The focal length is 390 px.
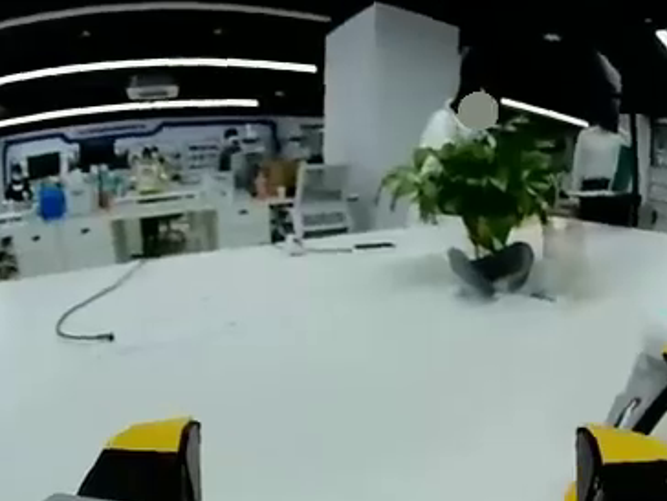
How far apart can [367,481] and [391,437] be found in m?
0.061

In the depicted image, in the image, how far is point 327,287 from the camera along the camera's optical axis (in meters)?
0.769

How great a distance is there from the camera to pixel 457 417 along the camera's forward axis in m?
0.339

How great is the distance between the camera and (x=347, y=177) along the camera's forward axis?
2.902 metres

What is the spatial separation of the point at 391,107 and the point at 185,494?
325.0 cm

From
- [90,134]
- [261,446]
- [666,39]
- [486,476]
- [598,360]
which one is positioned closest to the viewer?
[486,476]

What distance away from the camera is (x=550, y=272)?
62.4 centimetres

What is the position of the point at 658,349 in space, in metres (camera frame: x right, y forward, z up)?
(0.172, 0.150, -0.057)

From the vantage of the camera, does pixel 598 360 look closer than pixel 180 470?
No

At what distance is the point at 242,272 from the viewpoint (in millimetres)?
895

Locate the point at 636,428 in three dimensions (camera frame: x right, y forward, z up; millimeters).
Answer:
(184, 169, -117)

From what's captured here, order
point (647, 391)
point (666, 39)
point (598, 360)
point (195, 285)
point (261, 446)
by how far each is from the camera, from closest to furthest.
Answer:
point (647, 391) < point (261, 446) < point (598, 360) < point (195, 285) < point (666, 39)

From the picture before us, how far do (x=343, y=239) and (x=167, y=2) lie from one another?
3.299 metres

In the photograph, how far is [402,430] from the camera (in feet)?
1.083

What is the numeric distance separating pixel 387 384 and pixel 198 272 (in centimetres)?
63.1

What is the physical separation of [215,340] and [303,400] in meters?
0.206

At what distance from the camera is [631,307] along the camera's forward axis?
52.3 centimetres

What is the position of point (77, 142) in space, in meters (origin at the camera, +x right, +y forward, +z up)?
(-3.599, 4.361, 1.408)

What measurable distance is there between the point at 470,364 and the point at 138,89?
5.662 meters

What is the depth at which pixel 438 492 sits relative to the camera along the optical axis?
246mm

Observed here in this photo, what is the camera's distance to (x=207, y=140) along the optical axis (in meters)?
5.040

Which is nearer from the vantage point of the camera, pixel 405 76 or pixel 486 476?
pixel 486 476
